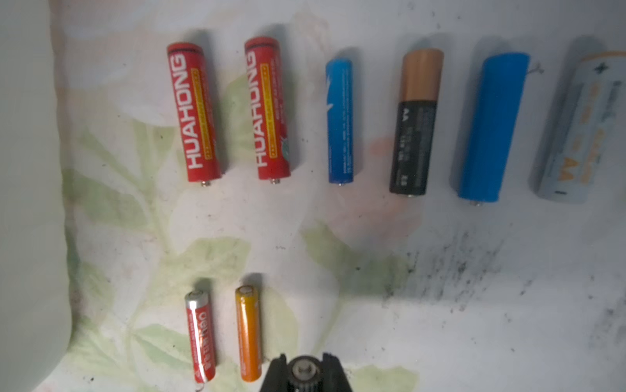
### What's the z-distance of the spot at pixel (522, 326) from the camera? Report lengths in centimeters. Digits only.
12.5

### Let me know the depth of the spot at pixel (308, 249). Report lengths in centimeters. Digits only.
11.9

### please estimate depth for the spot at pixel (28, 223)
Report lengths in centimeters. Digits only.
9.6

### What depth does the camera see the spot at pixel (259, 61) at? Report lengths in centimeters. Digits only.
9.7

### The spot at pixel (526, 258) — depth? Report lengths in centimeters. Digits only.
12.0

